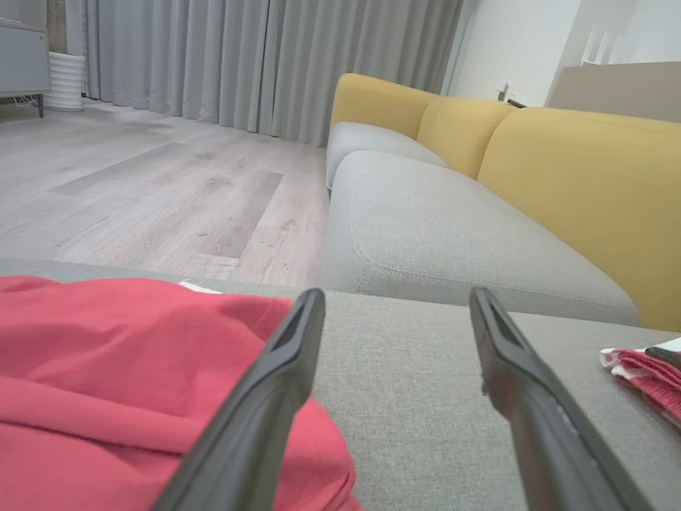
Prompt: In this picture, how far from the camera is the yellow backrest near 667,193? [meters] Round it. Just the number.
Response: 0.6

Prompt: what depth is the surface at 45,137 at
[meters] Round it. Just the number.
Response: 2.0

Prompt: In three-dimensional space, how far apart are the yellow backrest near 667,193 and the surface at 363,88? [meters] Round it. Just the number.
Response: 2.3

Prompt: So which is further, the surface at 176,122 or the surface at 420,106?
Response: surface at 176,122

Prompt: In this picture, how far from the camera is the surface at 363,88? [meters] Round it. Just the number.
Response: 2.6

